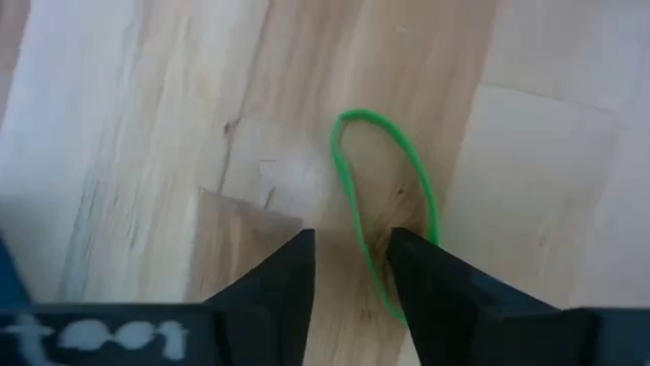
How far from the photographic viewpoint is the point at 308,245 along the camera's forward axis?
9.2 centimetres

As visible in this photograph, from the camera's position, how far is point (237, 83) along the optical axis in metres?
0.11

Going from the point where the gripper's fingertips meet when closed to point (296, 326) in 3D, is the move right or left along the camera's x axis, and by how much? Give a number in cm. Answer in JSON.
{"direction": "left", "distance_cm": 1.7}

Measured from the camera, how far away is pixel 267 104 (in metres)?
0.11

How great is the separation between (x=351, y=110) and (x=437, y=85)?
0.090 feet

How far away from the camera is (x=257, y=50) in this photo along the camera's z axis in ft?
0.36

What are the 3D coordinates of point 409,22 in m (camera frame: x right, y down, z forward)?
(0.026, -0.052, 0.104)

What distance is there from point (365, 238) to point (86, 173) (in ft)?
0.34

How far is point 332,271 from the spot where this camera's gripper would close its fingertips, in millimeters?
12

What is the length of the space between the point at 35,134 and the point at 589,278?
0.20 metres

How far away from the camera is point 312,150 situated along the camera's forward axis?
0.11 meters

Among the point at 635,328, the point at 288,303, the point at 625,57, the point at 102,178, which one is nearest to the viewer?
the point at 635,328

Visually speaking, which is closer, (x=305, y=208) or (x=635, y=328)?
(x=635, y=328)

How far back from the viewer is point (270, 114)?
110mm

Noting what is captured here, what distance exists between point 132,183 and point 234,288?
0.08 meters

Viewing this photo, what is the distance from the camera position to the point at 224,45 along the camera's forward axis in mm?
113

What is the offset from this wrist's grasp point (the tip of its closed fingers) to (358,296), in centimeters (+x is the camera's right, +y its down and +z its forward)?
(0.0, 1.6, -0.3)

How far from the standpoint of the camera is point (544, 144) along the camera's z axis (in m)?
0.10

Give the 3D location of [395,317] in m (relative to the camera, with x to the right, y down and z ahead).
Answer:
(0.022, 0.042, 0.104)

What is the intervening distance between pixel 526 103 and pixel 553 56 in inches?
0.62

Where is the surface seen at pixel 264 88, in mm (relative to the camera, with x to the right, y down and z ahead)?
(-21, -33, 111)

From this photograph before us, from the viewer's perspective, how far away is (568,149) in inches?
3.83

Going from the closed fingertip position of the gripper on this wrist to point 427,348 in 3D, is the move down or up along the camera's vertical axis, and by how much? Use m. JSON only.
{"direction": "down", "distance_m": 0.021}

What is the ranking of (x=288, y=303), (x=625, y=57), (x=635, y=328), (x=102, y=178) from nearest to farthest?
(x=635, y=328), (x=288, y=303), (x=625, y=57), (x=102, y=178)

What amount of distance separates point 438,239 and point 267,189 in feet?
0.19

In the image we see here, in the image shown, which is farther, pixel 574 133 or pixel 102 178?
pixel 102 178

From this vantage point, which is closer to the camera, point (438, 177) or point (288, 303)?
point (288, 303)
